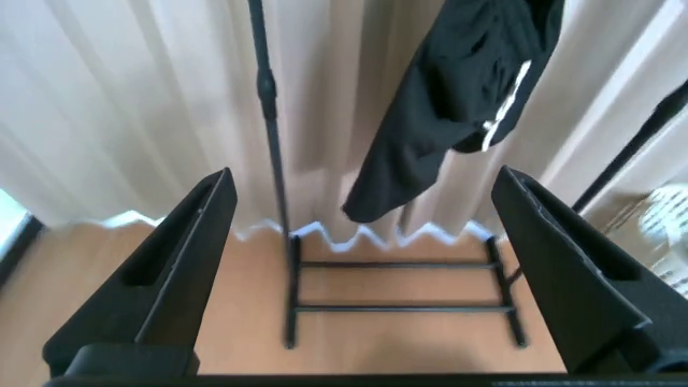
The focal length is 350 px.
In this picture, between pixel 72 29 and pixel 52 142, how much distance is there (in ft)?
1.502

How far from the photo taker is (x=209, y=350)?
3.665ft

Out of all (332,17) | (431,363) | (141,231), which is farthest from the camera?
(141,231)

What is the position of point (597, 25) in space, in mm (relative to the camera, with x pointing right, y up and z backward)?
(551, 367, -750)

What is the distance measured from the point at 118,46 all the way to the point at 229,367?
0.939 m

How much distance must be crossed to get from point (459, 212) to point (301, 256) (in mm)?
608

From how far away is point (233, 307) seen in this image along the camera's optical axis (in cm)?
121.3

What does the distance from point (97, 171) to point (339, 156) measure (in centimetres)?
80.5

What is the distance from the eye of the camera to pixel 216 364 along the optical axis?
1090mm

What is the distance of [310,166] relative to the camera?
1111mm

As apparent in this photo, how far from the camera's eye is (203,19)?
733 mm

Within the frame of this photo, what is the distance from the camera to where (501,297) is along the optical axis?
4.097 feet

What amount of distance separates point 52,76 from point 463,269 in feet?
4.563

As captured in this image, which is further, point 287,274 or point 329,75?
point 287,274

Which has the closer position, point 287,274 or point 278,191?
point 278,191

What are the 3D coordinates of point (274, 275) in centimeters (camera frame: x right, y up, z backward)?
(-24.7, -29.8, -129.5)

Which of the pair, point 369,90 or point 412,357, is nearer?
point 369,90

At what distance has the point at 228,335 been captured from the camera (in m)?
1.150

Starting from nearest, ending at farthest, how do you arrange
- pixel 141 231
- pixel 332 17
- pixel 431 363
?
pixel 332 17 → pixel 431 363 → pixel 141 231

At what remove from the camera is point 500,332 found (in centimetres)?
117.4

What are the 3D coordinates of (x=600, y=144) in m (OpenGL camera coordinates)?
(0.767, 0.150, -1.032)

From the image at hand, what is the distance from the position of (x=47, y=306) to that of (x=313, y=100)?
3.867ft

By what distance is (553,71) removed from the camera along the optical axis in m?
0.872
